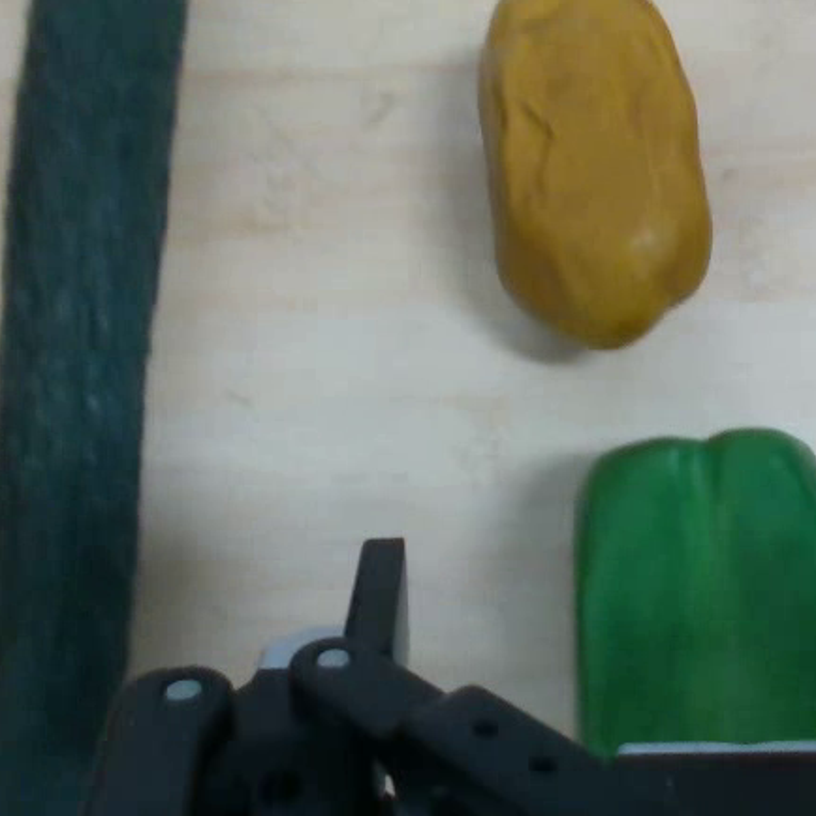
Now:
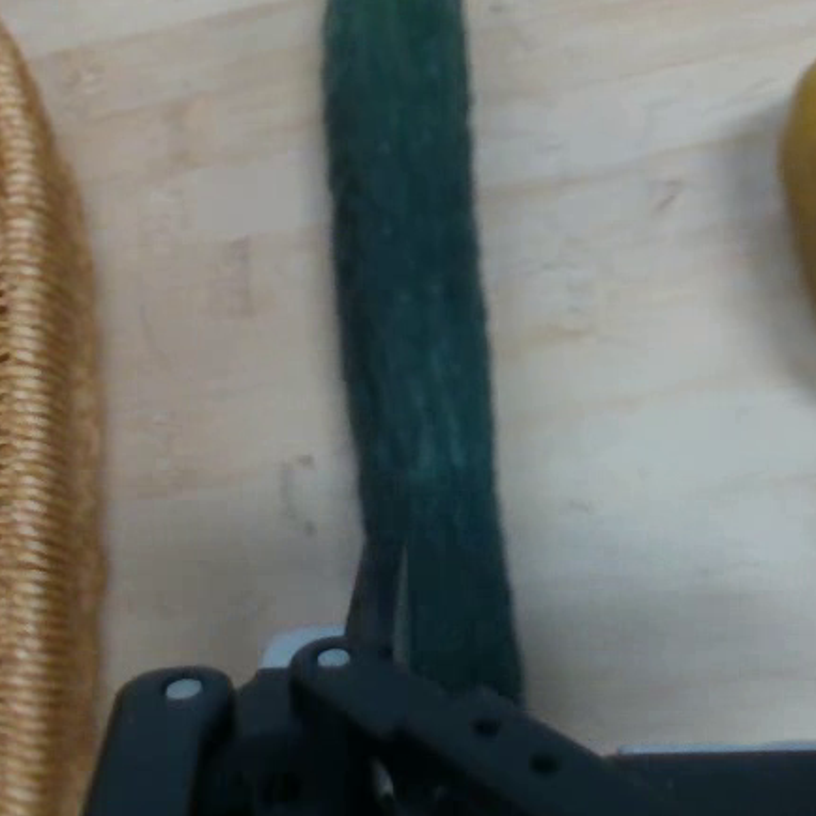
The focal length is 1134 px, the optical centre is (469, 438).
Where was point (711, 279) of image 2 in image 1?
[409, 196]
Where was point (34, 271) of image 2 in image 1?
out of view
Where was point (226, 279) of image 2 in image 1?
out of view
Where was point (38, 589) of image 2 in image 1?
out of view
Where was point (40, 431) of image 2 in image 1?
out of view
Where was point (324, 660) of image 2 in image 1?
on the gripper
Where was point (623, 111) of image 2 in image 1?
[353, 20]
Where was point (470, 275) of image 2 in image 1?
[151, 138]
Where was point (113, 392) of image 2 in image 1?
out of view
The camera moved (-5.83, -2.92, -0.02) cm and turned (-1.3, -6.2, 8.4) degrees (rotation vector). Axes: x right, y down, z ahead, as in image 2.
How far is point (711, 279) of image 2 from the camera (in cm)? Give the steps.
Same point in image 1: (409, 196)
Lens distortion: small
Corrected for the turn = (409, 196) rotated by (1.3, 6.2, -8.4) degrees = (495, 172)
Shift in x = 495 − 711 = -216 px
Pixels from centre = 495 − 469 = 26 px
Depth = (focal length × move right − pixels from centre × move ahead) ÷ shift = (1134 × (-5.83) − 26 × (-0.02)) ÷ (-216) = (-6611.22 − (-0.52)) ÷ (-216) = -6610.7 ÷ (-216) = 30.6 cm
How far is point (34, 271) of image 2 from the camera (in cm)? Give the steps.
Same point in image 1: out of view, so can't triangulate
Depth by eye ≈ 25.5 cm
